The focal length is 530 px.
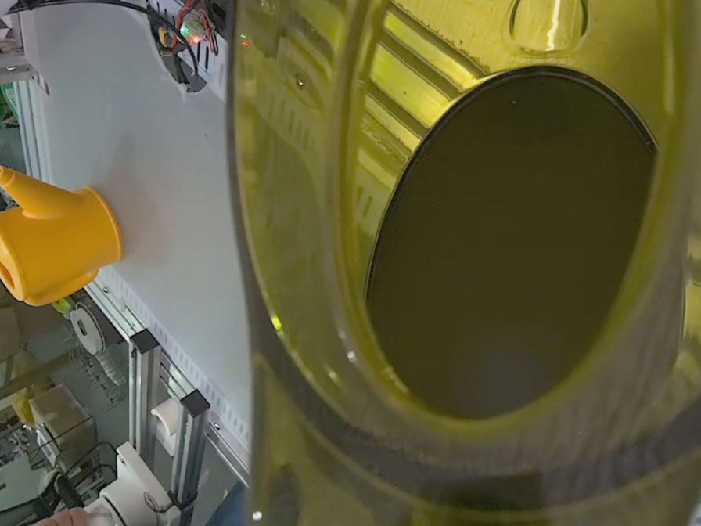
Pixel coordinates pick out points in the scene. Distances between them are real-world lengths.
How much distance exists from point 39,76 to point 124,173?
0.527 feet

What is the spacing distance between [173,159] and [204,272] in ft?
0.334

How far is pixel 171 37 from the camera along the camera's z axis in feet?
1.274

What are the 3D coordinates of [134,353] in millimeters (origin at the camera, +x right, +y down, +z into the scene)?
(-264, 105, 632)

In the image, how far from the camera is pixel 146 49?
434mm

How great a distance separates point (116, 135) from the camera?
51.4 cm

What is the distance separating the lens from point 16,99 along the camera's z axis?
0.635 metres

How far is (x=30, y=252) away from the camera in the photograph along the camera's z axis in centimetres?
51.7

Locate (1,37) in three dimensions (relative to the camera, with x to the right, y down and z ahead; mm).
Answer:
(-375, -226, 563)

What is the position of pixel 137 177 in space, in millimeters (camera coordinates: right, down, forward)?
(-212, -78, 520)

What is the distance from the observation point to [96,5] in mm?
458

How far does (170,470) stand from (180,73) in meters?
0.537

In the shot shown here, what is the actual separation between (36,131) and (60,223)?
162 millimetres

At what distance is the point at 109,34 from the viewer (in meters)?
0.461

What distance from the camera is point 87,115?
536 millimetres

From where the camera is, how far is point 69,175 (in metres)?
0.615
